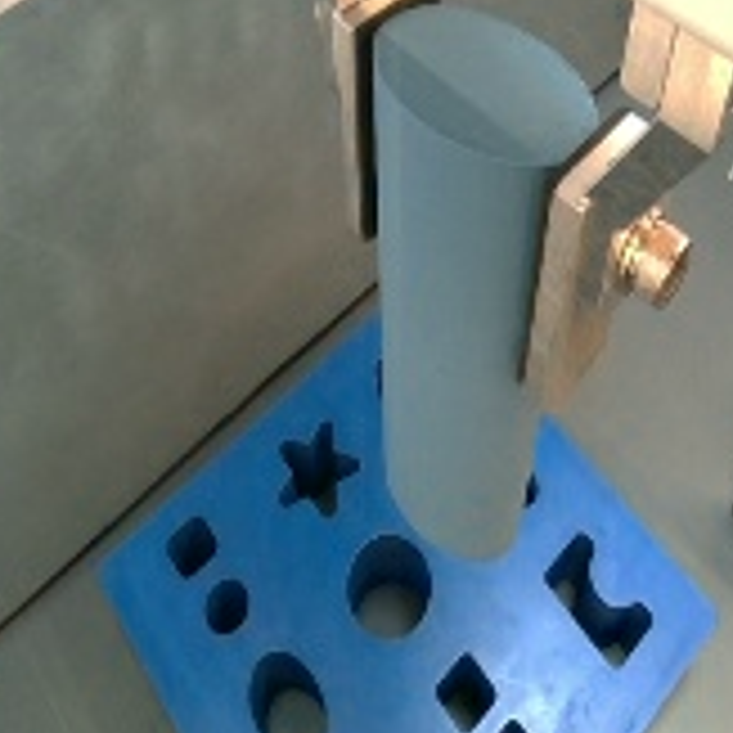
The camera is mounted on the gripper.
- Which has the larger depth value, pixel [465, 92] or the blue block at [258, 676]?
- It would be the blue block at [258, 676].
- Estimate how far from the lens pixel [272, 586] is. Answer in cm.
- Its depth is about 36.2 cm.
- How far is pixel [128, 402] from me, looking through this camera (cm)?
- Depth: 43.2 cm.
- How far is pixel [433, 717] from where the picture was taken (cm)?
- Maybe 32.7 cm.
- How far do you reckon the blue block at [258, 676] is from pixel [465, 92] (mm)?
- It's about 280 mm.
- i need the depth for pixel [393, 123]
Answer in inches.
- Approximately 5.0 in.
